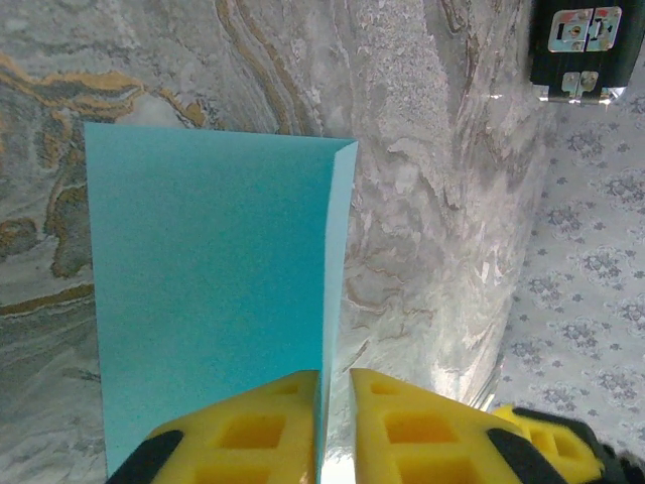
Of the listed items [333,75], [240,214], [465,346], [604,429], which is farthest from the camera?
[604,429]

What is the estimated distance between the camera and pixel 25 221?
0.072 m

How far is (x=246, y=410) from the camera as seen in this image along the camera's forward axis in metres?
0.071

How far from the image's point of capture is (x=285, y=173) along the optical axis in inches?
4.13

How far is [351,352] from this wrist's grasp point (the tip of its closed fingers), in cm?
10.6

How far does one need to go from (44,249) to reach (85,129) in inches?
0.97

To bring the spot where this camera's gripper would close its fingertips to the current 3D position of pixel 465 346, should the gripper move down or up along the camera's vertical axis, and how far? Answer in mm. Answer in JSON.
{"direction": "down", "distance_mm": 72}

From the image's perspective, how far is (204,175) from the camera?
0.303 ft

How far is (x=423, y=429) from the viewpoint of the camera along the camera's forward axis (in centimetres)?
7.2

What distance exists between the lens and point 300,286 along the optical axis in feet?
0.380

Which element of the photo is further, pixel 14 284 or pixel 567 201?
pixel 567 201

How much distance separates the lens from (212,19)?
3.61 inches

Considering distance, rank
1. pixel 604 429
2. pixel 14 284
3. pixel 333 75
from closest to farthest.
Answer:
pixel 14 284, pixel 333 75, pixel 604 429

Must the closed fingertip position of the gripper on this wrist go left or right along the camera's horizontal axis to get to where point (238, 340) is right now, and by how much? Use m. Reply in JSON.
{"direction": "left", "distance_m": 0.026}

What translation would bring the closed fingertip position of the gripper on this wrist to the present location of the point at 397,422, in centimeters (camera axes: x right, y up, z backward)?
(1.1, 0.2, 2.1)

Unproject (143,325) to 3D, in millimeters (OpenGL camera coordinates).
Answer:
(-44, -20, -94)

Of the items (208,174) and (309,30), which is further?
(309,30)

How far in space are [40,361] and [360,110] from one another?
0.124 metres

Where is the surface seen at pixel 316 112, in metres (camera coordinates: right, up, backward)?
(-0.003, 0.043, -0.130)

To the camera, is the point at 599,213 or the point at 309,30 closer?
the point at 309,30

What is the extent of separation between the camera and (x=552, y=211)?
1.965 feet

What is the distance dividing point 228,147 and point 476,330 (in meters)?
0.403

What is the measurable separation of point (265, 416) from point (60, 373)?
4.8 centimetres

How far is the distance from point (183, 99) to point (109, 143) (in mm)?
21

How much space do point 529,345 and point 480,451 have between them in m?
0.680

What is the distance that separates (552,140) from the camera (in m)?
0.517

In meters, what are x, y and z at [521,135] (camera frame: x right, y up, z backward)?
(0.183, 0.101, -0.370)
